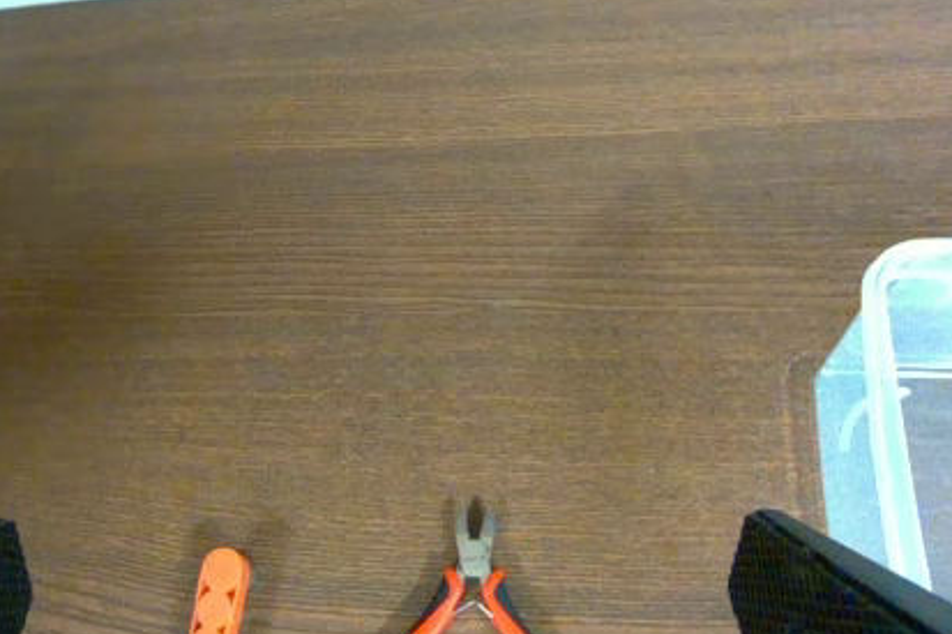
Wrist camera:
side-to-side offset of the red-black pliers from fingertips
(Unit: meters) Tell me briefly.
Estimate: 0.03 m to the right.
How far should the end effector advance along its axis to be level with the red-black pliers, in meters? Tell me briefly.
The red-black pliers: 0.16 m.
